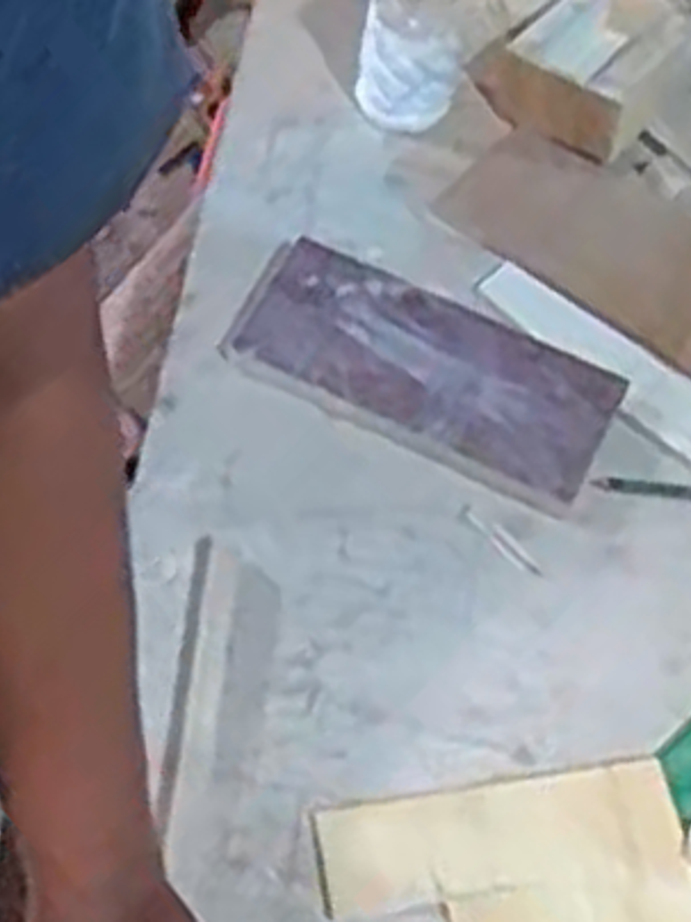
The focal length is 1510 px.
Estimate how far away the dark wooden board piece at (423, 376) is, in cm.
86.4
